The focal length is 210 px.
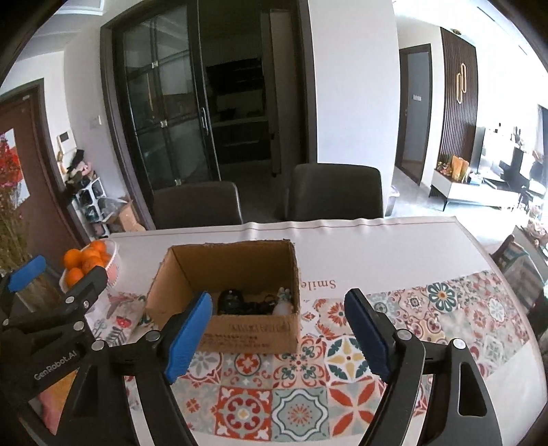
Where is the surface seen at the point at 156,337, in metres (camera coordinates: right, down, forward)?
(-0.050, 0.042, 0.069)

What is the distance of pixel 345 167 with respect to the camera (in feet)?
2.534

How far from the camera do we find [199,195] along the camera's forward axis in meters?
0.708

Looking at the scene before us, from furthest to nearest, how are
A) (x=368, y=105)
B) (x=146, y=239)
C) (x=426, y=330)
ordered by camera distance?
(x=368, y=105)
(x=146, y=239)
(x=426, y=330)

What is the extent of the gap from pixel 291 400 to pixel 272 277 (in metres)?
0.242

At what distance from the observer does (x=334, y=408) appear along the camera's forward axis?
251mm

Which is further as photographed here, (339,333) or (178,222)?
(178,222)

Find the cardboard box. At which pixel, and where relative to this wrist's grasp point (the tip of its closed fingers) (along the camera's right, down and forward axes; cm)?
(226, 295), offset (-10.7, 8.8, 29.3)

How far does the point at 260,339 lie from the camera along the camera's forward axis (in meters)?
0.295

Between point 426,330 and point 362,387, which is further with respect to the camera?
point 426,330

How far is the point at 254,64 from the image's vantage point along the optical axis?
7.887 ft

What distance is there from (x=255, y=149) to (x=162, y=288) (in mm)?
3140

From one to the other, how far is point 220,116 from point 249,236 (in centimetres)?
307.1

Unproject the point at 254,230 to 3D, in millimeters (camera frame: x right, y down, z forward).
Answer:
(-70, -17, 656)

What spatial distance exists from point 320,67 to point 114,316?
4.919 ft

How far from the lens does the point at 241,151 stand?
312.2cm

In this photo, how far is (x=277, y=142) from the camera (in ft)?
5.015

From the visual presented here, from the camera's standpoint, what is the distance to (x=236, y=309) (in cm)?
40.5
